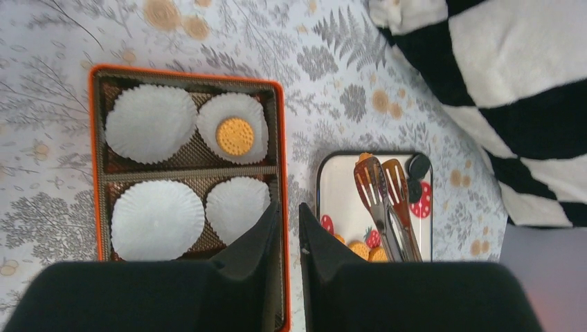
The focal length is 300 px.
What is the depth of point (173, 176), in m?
0.337
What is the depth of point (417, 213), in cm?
56.9
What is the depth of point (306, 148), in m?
0.448
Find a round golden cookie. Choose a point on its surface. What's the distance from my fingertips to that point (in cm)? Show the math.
Where the fingertips would meet: at (290, 206), depth ≈ 14.9 cm
Round golden cookie: at (235, 135), depth ≈ 37.7 cm
Forward = object depth - fingertip depth = 37.7 - 14.9 = 22.8 cm
Right of the fingertips ≈ -7.3 cm
Down from the fingertips ≈ -6.2 cm
Total distance = √(forward² + right² + down²) = √(22.8² + (-7.3)² + (-6.2)²) = 24.7 cm
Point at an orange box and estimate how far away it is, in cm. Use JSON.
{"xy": [194, 167], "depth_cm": 35.8}
